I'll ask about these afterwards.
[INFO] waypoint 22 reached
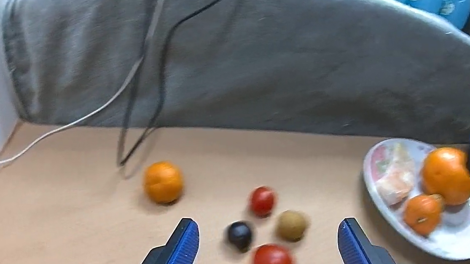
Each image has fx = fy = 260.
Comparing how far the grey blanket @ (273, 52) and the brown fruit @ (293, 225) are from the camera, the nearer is the brown fruit.
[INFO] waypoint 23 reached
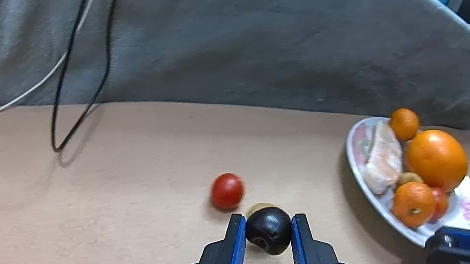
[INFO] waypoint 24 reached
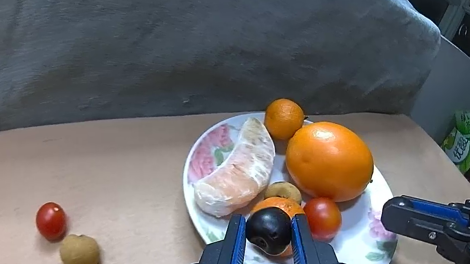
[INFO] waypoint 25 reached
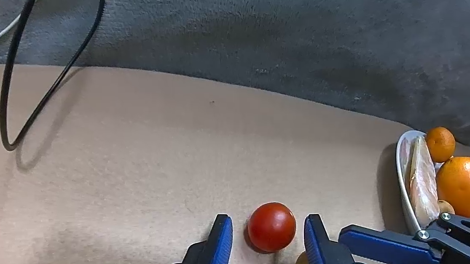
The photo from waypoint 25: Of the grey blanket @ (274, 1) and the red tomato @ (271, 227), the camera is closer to the red tomato.
